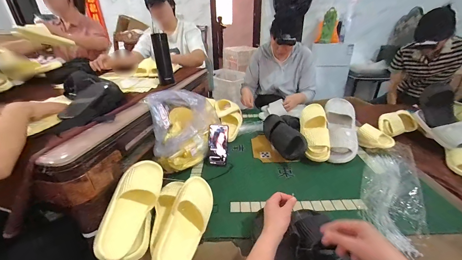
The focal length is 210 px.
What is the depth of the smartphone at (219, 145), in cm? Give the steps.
Edges: (218, 124), (217, 165)
Actual span across the view ~ 15.9 cm
Apparent span = sqrt((218 - 217)**2 + (165 - 124)**2) = 41 px
Distance from the camera = focal length * actual span / apparent span = 210 * 15.9 / 41 = 81.4 cm
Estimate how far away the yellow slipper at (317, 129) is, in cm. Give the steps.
Edges: (309, 104), (320, 162)
Actual span across the view ~ 23.4 cm
Apparent span = sqrt((320 - 309)**2 + (162 - 104)**2) = 59 px
Distance from the camera = focal length * actual span / apparent span = 210 * 23.4 / 59 = 83.3 cm
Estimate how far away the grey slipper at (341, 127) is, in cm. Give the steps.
Edges: (340, 98), (343, 163)
Actual span across the view ~ 26.5 cm
Apparent span = sqrt((343 - 340)**2 + (163 - 98)**2) = 65 px
Distance from the camera = focal length * actual span / apparent span = 210 * 26.5 / 65 = 85.6 cm
